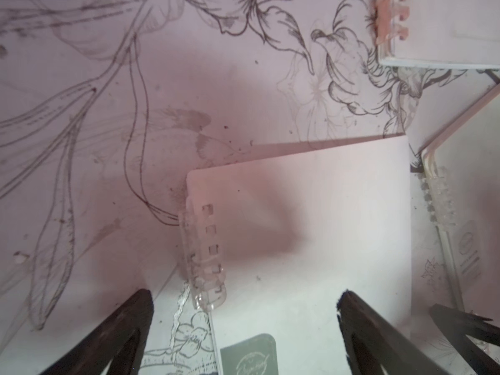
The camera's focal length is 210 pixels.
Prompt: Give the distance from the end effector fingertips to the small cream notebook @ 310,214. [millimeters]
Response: ~59 millimeters

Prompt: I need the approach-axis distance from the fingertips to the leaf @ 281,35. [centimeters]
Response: ~6.5 centimeters

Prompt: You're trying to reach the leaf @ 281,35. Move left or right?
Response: Right

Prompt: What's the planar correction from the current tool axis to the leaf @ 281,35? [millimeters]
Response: Right: 17 millimeters / up: 103 millimeters

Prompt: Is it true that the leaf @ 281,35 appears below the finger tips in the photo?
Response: No

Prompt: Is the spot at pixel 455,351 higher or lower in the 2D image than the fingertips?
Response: Lower

